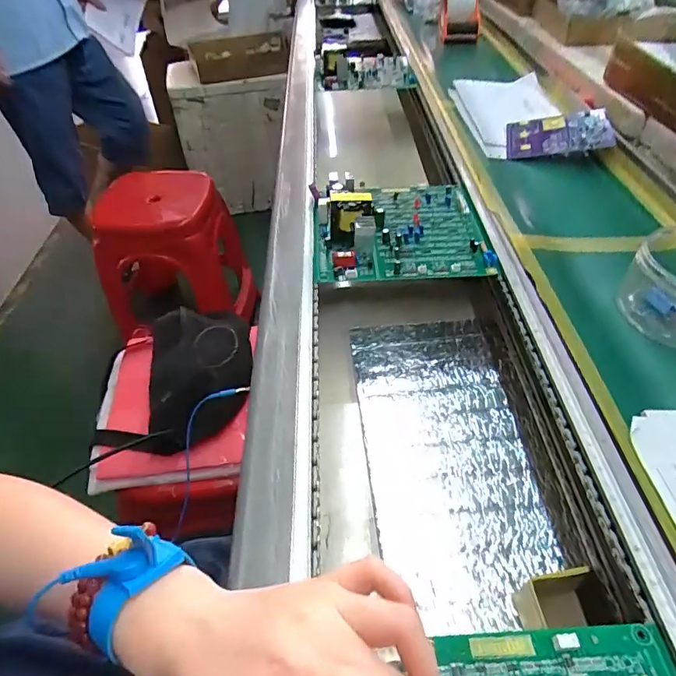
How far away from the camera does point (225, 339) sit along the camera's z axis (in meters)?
0.692

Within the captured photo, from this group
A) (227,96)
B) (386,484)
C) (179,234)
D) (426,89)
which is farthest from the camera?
(227,96)

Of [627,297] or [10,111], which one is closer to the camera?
[627,297]

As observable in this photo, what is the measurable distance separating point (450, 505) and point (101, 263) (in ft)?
3.872

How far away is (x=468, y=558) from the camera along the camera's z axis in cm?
37.2

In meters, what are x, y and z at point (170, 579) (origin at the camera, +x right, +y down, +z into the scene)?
(-0.085, 0.121, 0.235)

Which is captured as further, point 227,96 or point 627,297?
point 227,96

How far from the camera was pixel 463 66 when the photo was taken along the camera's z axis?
1047mm

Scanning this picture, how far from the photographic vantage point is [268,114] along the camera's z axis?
189.5cm

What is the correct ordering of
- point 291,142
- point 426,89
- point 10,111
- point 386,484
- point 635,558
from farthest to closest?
point 10,111 → point 426,89 → point 291,142 → point 386,484 → point 635,558

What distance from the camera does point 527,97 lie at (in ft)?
2.522

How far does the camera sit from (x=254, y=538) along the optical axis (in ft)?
0.969

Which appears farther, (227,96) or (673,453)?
(227,96)

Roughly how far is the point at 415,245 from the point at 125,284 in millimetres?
1495

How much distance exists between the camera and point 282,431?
33.2 cm

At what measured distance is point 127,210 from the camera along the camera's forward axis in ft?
5.086

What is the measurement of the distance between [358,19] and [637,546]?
181.0cm

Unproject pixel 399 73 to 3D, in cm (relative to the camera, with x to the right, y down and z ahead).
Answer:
(12.1, -52.2, 92.3)

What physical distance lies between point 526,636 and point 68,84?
6.093 ft

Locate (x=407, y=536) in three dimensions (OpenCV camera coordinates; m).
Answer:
(0.058, 0.164, 0.385)

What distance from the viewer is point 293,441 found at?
0.330 meters

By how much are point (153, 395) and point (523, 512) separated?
0.483 metres

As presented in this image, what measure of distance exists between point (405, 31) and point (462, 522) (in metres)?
1.195
